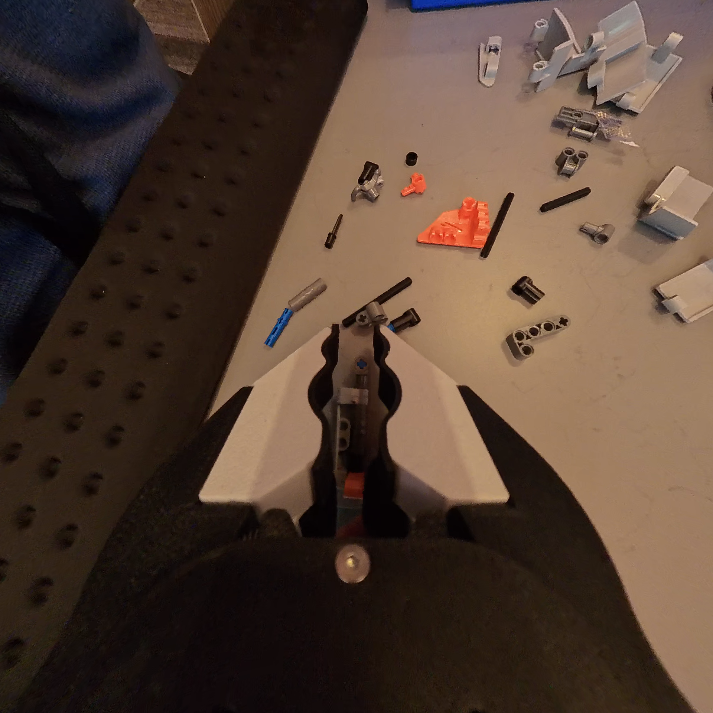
Point <110, 697> lies at roughly thirty-seven millimetres from the camera.
Between point <237, 341> and point <340, 675>, the more distant from the lens is point <237, 341>.
The real-world distance between point <237, 341> and point <110, 697> is approximately one hundred forty-nine millimetres.
Depth comparison of point <622, 571> and point <119, 255>: the farther is point <119, 255>.
Seen from the camera, point <78, 41> lies at a depth of one hundred sixty-three millimetres.
The estimated depth of point <531, 26> from the camera is two hundred twenty-four millimetres.
The distance of point <531, 26> from point <340, 675> is about three hundred sixty-eight millimetres.
